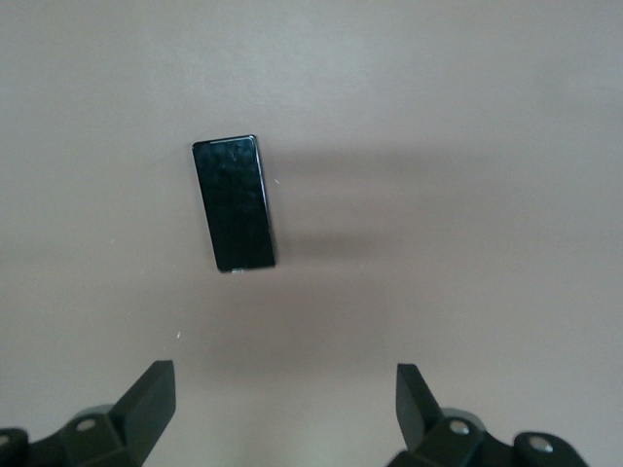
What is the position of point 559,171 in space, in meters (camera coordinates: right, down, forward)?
(0.289, -0.075, 0.440)

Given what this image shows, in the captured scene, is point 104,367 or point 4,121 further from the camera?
point 104,367

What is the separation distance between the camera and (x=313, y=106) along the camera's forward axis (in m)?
0.415

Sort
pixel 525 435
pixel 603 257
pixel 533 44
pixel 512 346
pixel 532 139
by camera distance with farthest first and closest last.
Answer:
pixel 512 346
pixel 603 257
pixel 532 139
pixel 533 44
pixel 525 435

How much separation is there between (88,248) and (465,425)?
483mm

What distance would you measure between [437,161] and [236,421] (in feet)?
1.499

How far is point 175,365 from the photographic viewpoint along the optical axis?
0.517 meters

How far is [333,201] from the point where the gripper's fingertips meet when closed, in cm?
30.4

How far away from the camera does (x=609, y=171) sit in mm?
441

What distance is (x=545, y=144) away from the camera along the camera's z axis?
0.430 m

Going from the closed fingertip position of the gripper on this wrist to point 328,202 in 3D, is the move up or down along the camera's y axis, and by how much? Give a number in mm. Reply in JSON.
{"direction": "up", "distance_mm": 98}

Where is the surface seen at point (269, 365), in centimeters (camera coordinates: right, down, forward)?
(-6.2, 18.0, 51.9)

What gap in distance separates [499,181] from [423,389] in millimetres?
384

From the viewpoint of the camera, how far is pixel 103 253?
0.465 meters

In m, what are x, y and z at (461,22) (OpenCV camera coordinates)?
(0.155, -0.222, 0.390)

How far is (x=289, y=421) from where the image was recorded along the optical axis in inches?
21.68

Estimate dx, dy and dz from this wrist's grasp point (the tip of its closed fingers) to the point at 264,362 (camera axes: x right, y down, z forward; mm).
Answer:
(-58, 116, 354)

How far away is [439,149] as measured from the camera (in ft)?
1.412

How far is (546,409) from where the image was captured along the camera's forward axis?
0.550 metres

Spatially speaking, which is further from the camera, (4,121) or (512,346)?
(512,346)

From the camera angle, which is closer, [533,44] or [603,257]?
[533,44]

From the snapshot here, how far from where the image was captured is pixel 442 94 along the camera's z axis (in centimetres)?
41.2

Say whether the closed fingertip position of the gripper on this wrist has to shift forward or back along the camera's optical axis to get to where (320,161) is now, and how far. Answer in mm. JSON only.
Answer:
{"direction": "forward", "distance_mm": 270}

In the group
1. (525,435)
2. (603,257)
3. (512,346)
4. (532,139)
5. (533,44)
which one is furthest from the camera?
(512,346)

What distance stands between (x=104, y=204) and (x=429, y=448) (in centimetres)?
45.6

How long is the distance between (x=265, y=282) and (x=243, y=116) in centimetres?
20.3

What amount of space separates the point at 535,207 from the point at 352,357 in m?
0.302
